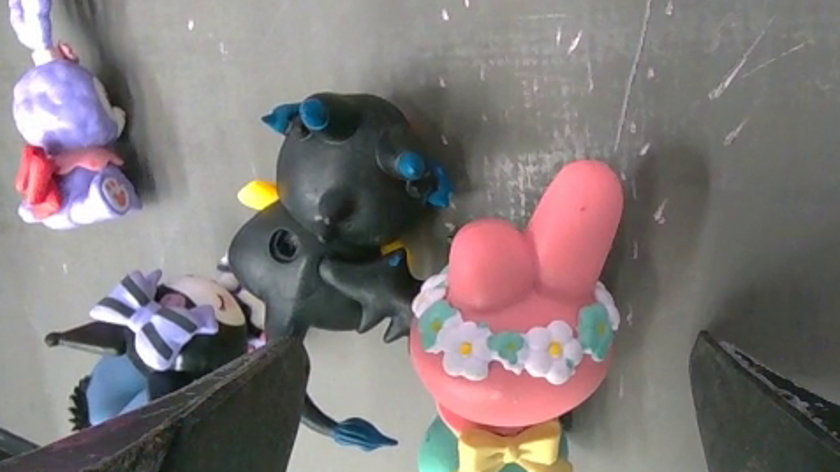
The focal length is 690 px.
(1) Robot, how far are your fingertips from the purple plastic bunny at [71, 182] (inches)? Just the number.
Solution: 6.6
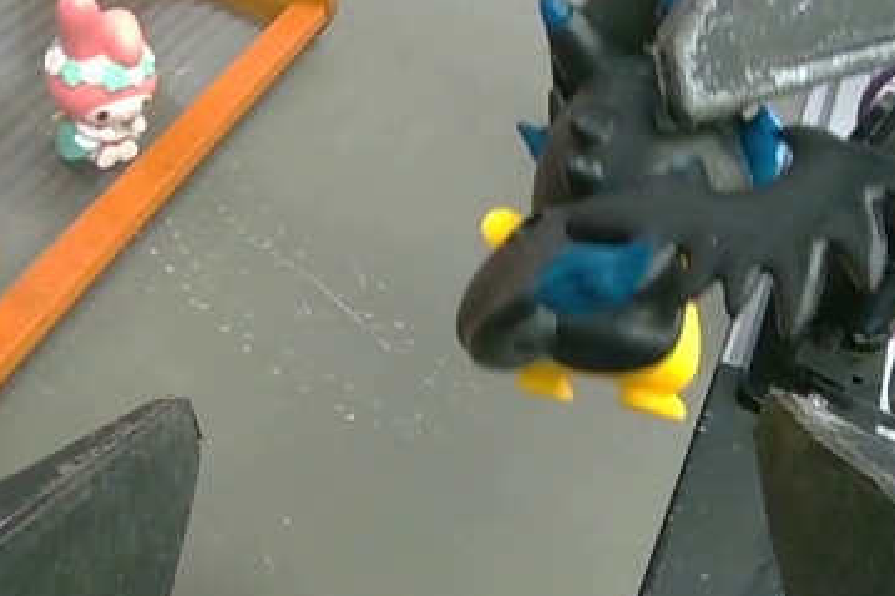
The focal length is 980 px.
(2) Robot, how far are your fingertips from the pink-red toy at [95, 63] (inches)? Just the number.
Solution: 11.7
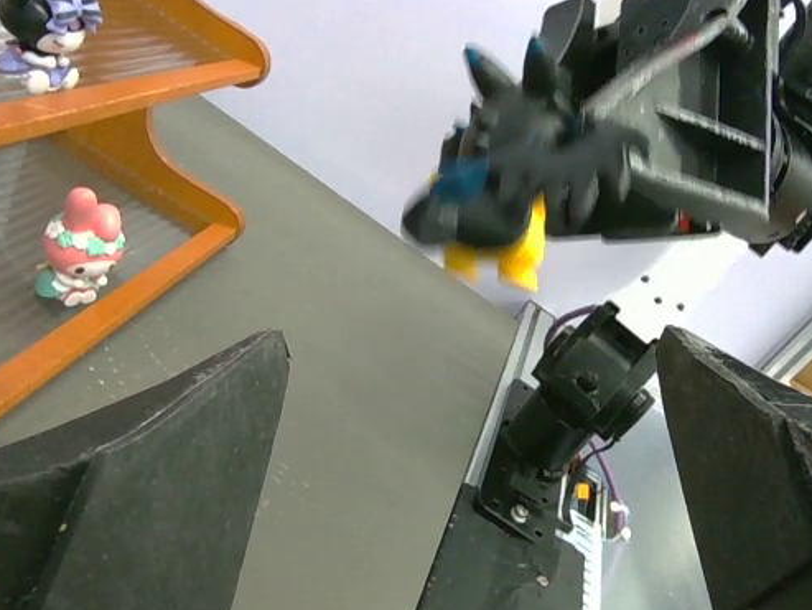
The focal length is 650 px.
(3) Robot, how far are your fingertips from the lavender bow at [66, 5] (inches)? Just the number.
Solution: 10.6
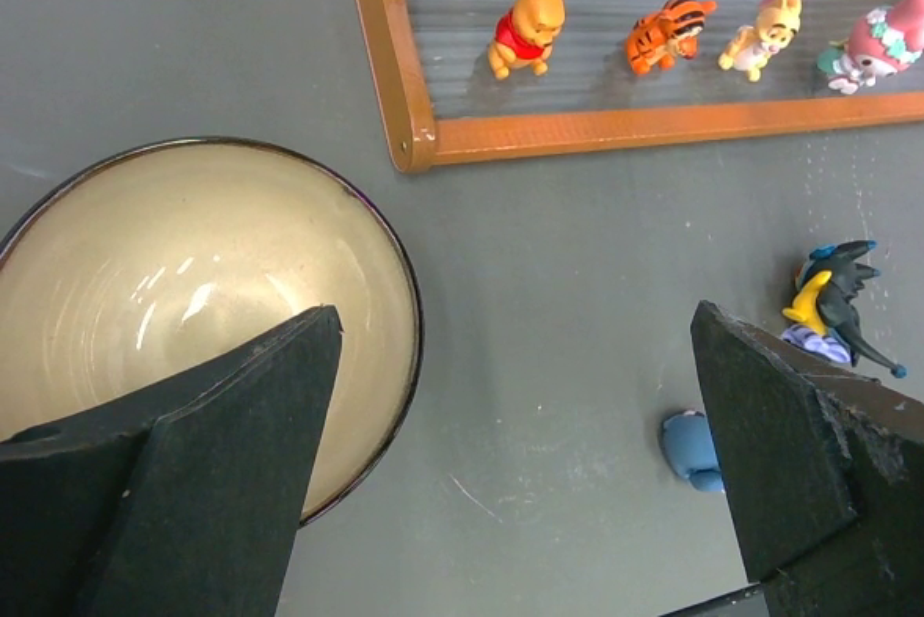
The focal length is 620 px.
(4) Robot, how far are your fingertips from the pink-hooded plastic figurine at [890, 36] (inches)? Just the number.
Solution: 13.7
